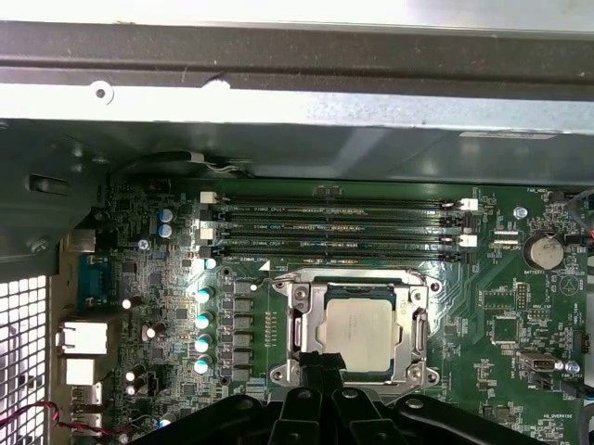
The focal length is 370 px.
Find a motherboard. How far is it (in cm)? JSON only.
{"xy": [444, 289], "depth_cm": 22.3}
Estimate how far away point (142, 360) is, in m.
0.221
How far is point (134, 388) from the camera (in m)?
0.208
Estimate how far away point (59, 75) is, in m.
0.072
